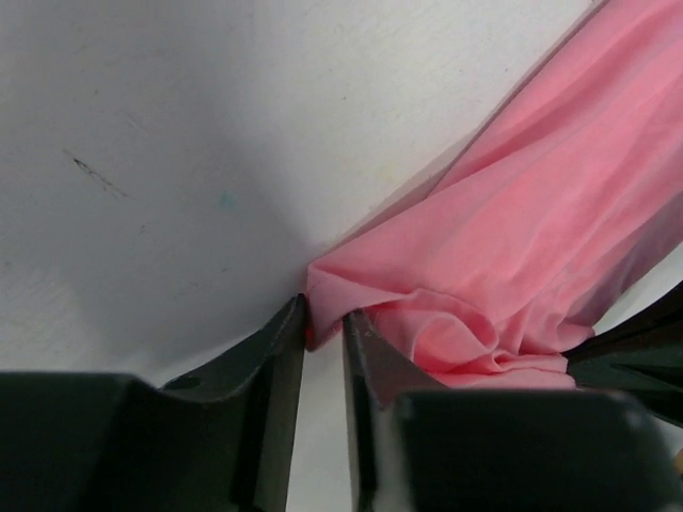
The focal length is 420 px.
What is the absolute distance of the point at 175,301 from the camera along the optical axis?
0.415 ft

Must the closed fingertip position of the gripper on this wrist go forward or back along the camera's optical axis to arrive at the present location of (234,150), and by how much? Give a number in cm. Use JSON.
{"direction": "back", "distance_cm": 3.3}

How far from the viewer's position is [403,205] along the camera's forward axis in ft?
0.516

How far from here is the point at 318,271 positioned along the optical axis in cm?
14.7

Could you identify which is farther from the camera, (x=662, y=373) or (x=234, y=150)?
(x=662, y=373)

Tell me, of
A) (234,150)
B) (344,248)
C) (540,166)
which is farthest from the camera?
(540,166)

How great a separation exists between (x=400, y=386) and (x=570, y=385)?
8.91 inches

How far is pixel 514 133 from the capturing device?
0.164m

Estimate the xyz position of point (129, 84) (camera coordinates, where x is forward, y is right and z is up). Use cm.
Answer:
(9.7, -4.9, 4.1)

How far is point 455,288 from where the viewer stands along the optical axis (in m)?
0.181

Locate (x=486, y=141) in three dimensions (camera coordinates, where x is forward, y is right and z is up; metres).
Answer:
(0.160, 0.056, 0.045)

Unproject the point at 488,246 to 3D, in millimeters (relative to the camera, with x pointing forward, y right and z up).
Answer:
(180, 64, 5)

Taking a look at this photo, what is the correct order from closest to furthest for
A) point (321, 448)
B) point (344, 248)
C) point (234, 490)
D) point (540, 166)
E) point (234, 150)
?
point (234, 490) → point (234, 150) → point (344, 248) → point (540, 166) → point (321, 448)

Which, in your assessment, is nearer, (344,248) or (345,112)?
(345,112)

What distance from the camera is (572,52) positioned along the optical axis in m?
0.163

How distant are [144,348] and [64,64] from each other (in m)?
0.080

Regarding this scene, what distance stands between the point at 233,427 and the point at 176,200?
2.87 inches

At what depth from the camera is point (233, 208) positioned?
0.404 ft

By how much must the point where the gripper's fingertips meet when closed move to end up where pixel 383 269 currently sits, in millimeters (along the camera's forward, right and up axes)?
(9, 22, 14)

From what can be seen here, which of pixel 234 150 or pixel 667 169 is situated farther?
pixel 667 169

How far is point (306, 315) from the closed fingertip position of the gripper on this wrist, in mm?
7

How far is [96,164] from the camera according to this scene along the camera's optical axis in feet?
0.330

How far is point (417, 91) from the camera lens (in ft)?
0.454

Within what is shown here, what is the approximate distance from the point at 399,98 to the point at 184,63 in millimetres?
68

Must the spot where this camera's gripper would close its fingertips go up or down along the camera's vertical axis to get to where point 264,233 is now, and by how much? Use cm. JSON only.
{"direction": "up", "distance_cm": 2.6}

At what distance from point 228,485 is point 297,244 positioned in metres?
0.084

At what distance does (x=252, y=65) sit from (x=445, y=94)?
0.070 meters
